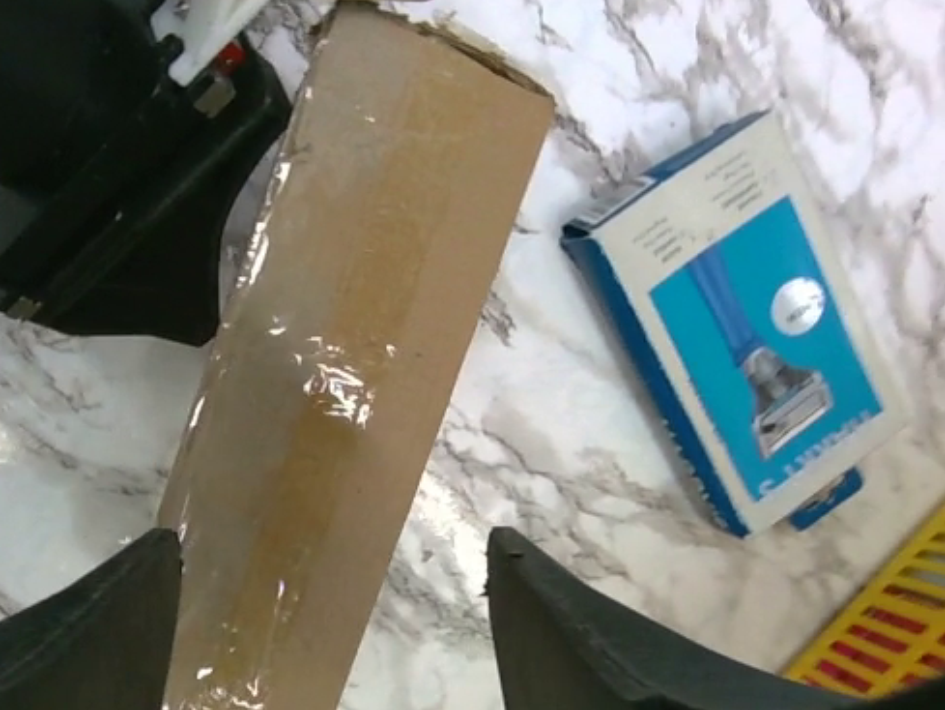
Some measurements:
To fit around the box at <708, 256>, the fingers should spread 12.1 cm.
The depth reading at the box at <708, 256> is 37.6 cm.
